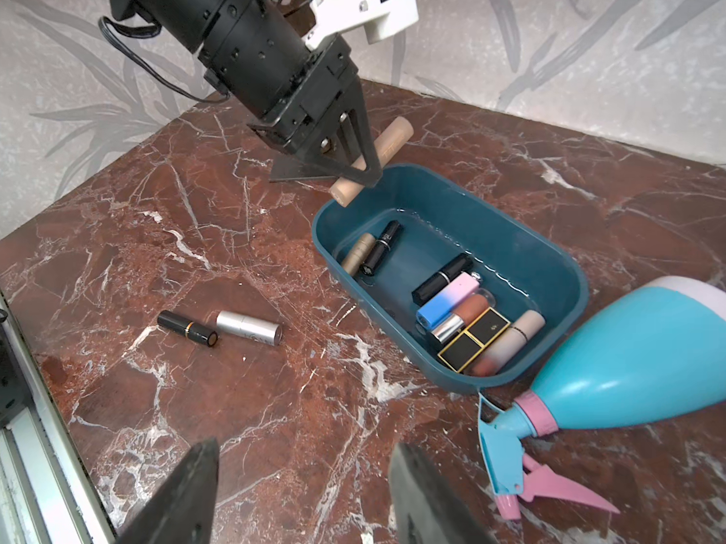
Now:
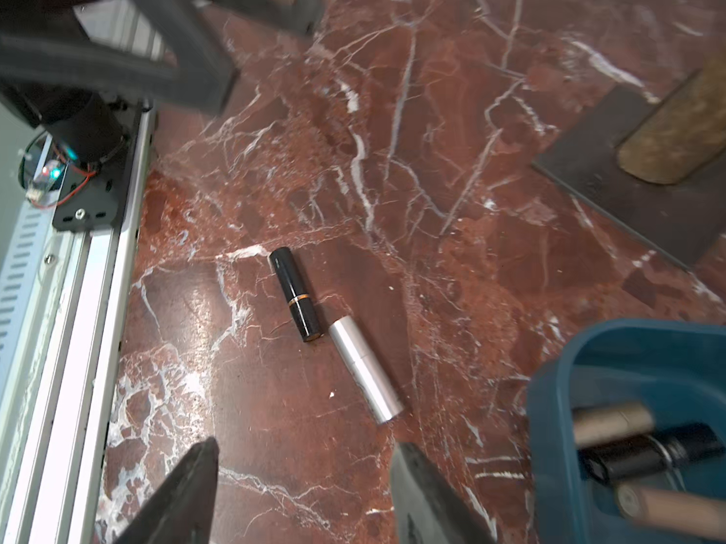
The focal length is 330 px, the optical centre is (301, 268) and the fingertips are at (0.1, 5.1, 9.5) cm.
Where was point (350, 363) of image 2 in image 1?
[241, 332]
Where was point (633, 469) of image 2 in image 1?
[379, 258]
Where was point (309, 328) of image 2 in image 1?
[208, 337]
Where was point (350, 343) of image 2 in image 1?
[233, 321]
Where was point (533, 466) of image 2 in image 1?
[352, 296]
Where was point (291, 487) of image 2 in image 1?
[253, 422]
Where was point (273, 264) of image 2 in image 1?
[164, 326]
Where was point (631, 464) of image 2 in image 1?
[377, 256]
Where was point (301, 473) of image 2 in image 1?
[254, 409]
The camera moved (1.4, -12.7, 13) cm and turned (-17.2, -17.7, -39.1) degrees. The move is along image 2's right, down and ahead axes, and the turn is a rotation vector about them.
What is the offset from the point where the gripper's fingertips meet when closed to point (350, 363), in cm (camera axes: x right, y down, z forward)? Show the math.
Same point in image 1: (241, 332)
Lens distortion: small
Corrected for the turn = (241, 332) rotated by (17.2, 17.7, 39.1) degrees = (343, 221)
Disparity in y = 221 - 363 = -142 px
Pixels from centre = 221 - 268 = -47 px
Depth = (focal length * move down - pixels from centre * move ahead) / disparity = (330 * (-12.7) - (-47) * 13) / (-142) = (-4191 - (-611)) / (-142) = -3580 / (-142) = 25.2 cm
Right of the camera ≈ 3.7 cm
Down from the camera ≈ 6.7 cm
Offset = (right, down, depth) - fingertips = (3.7, 6.7, 25.2) - (0.1, 5.1, 9.5) = (3.6, 1.6, 15.7) cm
If I closed now, would that point be between the fingertips? no
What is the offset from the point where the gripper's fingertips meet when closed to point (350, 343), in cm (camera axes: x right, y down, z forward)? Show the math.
Same point in image 1: (233, 321)
Lens distortion: small
Corrected for the turn = (233, 321) rotated by (17.2, 17.7, 39.1) degrees = (344, 207)
Disparity in y = 207 - 343 = -136 px
Pixels from centre = 207 - 268 = -61 px
Depth = (focal length * move down - pixels from centre * move ahead) / disparity = (330 * (-12.7) - (-61) * 13) / (-136) = (-4191 - (-793)) / (-136) = -3398 / (-136) = 25.0 cm
Right of the camera ≈ 3.7 cm
Down from the camera ≈ 5.3 cm
Offset = (right, down, depth) - fingertips = (3.7, 5.3, 25.0) - (0.1, 5.1, 9.5) = (3.6, 0.2, 15.5) cm
If I closed now, would that point be between the fingertips? no
